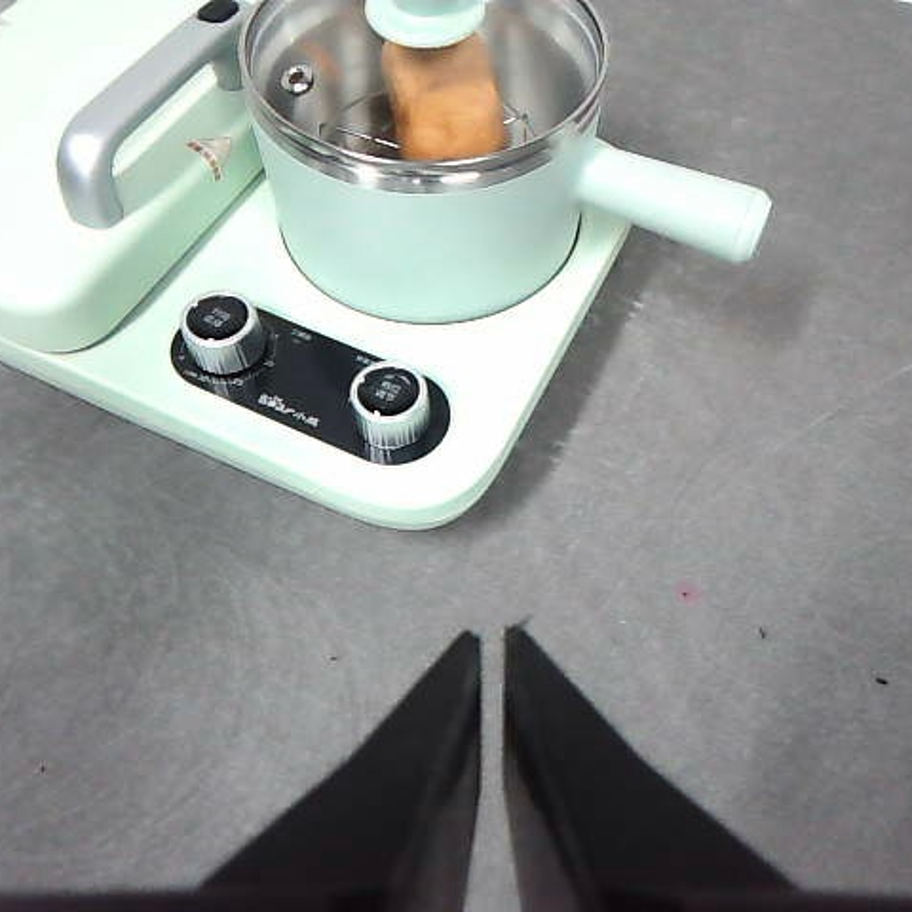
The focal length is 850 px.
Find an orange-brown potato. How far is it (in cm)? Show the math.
Position in the image: (445, 105)
Edge pixels: (393, 104), (496, 91)
Apparent size = sqrt((496 - 393)^2 + (104 - 91)^2) = 104 px
Physical size: about 4.5 cm
Depth = focal length * physical size / apparent size = 850 * 4.5 / 104 = 36.8 cm
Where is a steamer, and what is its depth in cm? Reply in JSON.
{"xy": [437, 217], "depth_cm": 34.5}
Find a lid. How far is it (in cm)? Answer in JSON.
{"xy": [521, 57], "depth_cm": 38.9}
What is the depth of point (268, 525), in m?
0.406
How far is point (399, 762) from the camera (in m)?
0.084
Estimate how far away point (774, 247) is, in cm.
51.2
